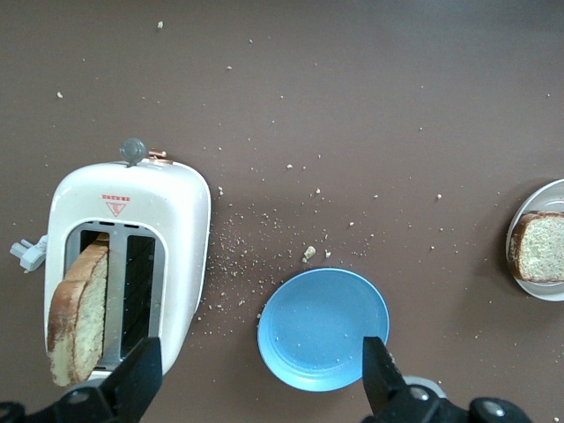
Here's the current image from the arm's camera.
Tell me the distance from the viewpoint to the spot at [168, 315]. Give it in cm.
Answer: The spot at [168, 315] sits about 32.9 cm away.
please estimate depth for the spot at [70, 255]
Give it in cm.
Answer: It's about 31.0 cm away.
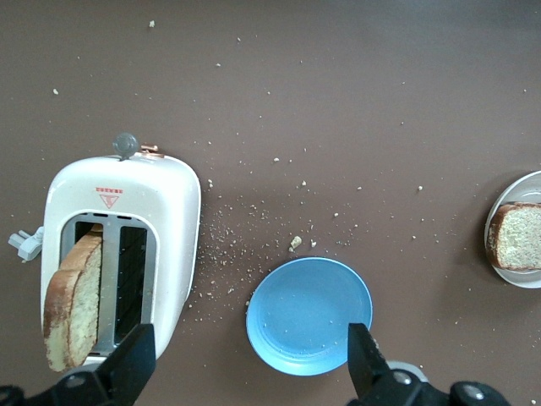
Tell me the distance from the viewpoint to the spot at [57, 244]. Give it in cm.
Answer: The spot at [57, 244] sits about 30.6 cm away.
please estimate depth for the spot at [112, 382]
Give it in cm.
Answer: It's about 11.3 cm away.
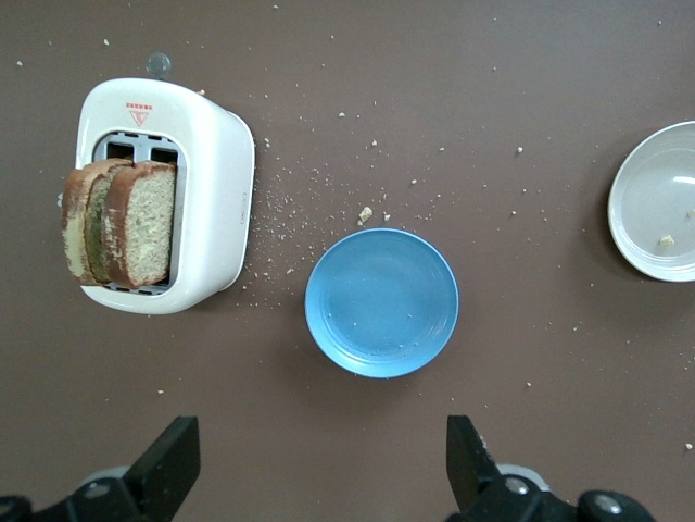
Tell me the distance from the viewpoint to the spot at [287, 238]. Give it in cm.
Answer: The spot at [287, 238] sits about 55.6 cm away.
please estimate depth for the spot at [626, 75]
Give it in cm.
Answer: It's about 51.6 cm away.
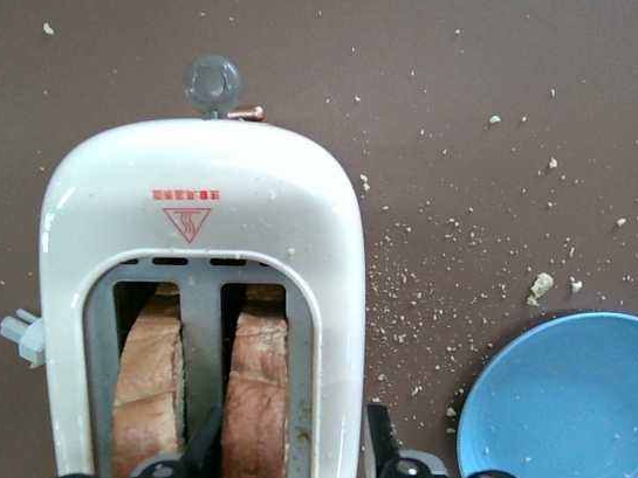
Tell me the distance from the viewpoint to the spot at [491, 18]. Give it in cm.
Answer: The spot at [491, 18] sits about 31.0 cm away.
please estimate depth for the spot at [127, 67]
Give it in cm.
Answer: It's about 31.2 cm away.
